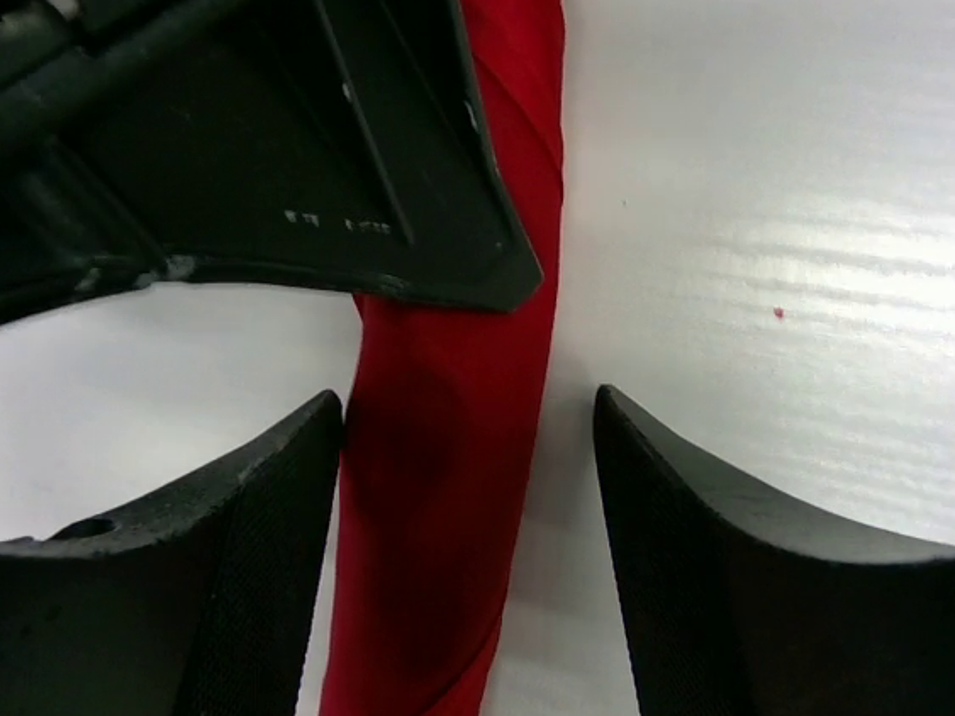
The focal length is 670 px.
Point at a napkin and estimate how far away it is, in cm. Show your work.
Pixel: (457, 453)
Edges: (359, 309), (551, 327)
Apparent size = sqrt((551 - 359)**2 + (327 - 309)**2) = 193 px
Physical size ~ 4.3 cm
Distance = focal length * physical size / apparent size = 670 * 4.3 / 193 = 14.9 cm
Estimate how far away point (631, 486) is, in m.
0.12
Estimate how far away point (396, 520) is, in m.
0.14
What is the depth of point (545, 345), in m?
0.15
